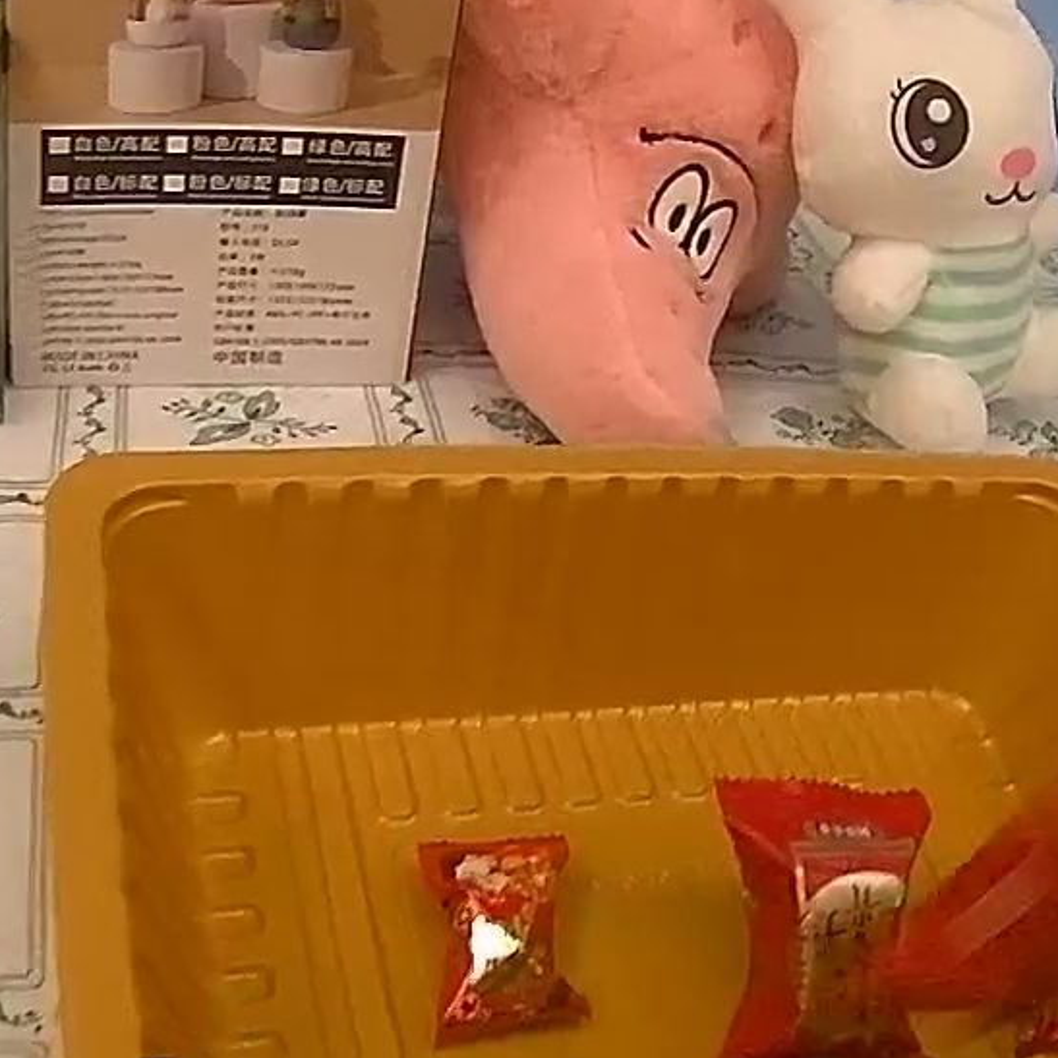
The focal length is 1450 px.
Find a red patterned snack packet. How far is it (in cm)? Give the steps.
Pixel: (499, 888)
Endpoints: (495, 840), (512, 1029)
Span in pixels = sqrt((512 - 495)**2 + (1029 - 840)**2) = 190 px
Actual span ~ 4.2 cm
Distance = focal length * actual span / span in pixels = 1450 * 4.2 / 190 = 32.1 cm
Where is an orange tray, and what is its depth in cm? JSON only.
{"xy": [318, 662], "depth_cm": 34.1}
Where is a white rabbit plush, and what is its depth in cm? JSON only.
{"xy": [929, 155], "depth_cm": 42.5}
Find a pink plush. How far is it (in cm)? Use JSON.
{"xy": [617, 165], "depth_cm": 44.0}
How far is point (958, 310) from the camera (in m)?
0.462
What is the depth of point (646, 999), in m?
0.315
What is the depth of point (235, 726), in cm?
34.4
